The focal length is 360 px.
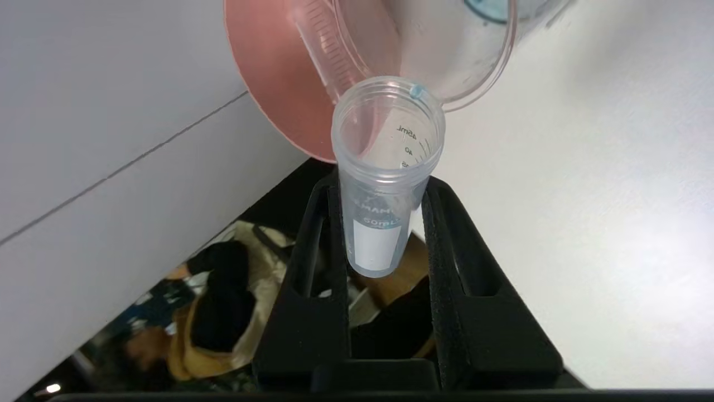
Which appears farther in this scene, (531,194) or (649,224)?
(531,194)

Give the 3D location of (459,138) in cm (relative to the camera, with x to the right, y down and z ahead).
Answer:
(8.8, -5.0, 29.7)

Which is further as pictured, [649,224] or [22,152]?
[22,152]

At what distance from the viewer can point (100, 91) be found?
0.30 meters

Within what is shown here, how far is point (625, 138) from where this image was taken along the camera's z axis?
21.2 centimetres

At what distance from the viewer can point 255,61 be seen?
30.8 centimetres

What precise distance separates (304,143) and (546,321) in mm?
306

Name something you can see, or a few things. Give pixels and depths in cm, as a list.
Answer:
- container (445,51): 25.6 cm
- pink bowl (268,67): 31.6 cm

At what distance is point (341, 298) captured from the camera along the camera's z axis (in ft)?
0.27

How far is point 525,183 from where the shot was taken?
281 mm

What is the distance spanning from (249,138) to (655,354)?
540 mm

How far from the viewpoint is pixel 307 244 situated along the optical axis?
0.322 feet

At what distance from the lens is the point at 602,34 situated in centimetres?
18.8

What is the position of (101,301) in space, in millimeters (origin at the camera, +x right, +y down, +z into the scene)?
(-376, 154, 531)

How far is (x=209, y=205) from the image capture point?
60.5 centimetres

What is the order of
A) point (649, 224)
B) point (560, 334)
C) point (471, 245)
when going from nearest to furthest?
point (471, 245), point (649, 224), point (560, 334)

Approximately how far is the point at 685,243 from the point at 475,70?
17.5 cm

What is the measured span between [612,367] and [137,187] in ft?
1.77
